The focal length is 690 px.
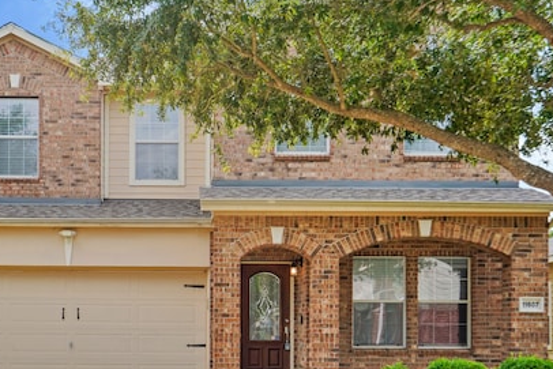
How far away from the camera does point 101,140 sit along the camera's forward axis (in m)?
12.7

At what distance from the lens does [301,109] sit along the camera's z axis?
9488mm

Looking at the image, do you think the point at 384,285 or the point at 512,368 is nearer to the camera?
the point at 512,368

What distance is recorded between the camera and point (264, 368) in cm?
1275

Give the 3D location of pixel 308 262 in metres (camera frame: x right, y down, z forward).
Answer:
(0.54, 1.32, 11.68)

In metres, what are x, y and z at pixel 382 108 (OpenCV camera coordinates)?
(1.35, -0.98, 9.04)

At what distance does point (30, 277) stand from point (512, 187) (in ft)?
29.3

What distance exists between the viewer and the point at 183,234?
39.3 ft

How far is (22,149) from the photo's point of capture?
12.6 meters

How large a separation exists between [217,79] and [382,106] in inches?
85.4

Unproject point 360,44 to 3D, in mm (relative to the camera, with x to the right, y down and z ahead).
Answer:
(1107, -1868, 9381)

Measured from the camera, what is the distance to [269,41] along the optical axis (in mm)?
8759

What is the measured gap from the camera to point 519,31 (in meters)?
9.72

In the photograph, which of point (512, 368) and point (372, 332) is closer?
point (512, 368)

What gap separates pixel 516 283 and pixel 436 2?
577 cm

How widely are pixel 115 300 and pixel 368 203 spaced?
16.0 feet

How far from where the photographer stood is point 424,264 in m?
12.9

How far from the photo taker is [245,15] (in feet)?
25.3

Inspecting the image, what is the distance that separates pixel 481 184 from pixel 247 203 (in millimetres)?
4590

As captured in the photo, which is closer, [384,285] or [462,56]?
[462,56]

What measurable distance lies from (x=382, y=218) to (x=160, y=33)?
5.65m
